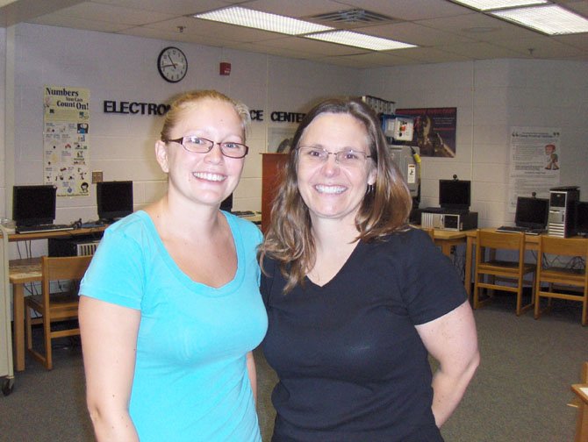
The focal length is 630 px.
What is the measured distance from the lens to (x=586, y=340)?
561 cm

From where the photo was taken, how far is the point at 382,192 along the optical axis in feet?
5.55

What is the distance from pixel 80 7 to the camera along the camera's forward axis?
4.91m

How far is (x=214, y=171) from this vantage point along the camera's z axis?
154 centimetres

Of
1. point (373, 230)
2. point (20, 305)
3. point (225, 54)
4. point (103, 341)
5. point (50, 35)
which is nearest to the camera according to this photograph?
point (103, 341)

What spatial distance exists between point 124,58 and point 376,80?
359 cm

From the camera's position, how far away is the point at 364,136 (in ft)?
5.42

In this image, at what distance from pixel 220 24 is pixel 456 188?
3.45 m

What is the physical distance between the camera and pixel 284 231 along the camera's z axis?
1.77m

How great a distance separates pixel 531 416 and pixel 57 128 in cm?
460

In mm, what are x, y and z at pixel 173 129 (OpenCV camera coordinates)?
(-302, -229, 1572)

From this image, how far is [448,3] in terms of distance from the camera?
4.54 meters

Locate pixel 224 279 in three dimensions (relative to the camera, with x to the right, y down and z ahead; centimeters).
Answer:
(-18, 15, 159)

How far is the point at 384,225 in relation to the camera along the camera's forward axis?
1.62m

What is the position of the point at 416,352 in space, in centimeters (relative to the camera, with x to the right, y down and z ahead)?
(30, 32, 154)

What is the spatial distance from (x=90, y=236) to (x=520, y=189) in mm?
4839

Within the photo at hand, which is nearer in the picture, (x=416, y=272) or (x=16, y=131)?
(x=416, y=272)

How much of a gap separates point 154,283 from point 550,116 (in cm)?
684

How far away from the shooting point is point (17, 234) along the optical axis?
16.9ft

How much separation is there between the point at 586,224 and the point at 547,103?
1.52m

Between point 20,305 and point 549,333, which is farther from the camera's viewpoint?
point 549,333

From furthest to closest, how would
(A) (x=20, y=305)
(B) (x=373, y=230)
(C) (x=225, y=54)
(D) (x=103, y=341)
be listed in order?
(C) (x=225, y=54) > (A) (x=20, y=305) > (B) (x=373, y=230) > (D) (x=103, y=341)
